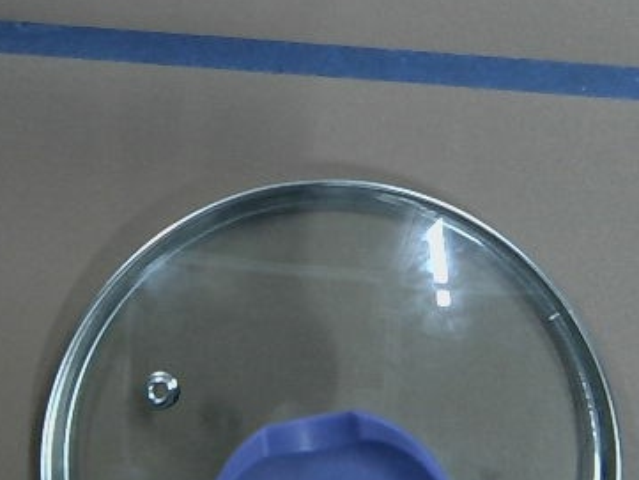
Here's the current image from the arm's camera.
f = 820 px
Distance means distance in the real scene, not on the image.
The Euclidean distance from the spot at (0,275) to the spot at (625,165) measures 19.3 cm.
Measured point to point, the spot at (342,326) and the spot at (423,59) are 8.5 cm apart.
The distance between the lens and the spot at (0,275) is 25.0 cm.
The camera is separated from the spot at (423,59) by 24.8 cm.
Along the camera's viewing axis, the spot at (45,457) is 24.8 cm out.
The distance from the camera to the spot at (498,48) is 24.9 cm.
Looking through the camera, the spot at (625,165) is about 25.2 cm away.
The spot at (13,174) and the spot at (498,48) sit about 15.2 cm from each other.
